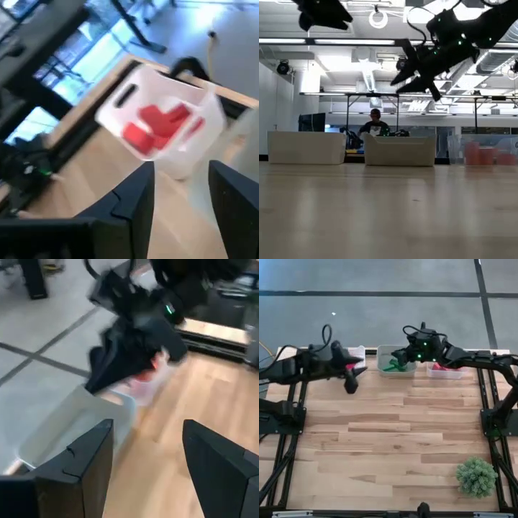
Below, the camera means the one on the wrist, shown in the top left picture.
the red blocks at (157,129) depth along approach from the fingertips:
260 millimeters.
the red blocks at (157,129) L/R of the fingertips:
Left.
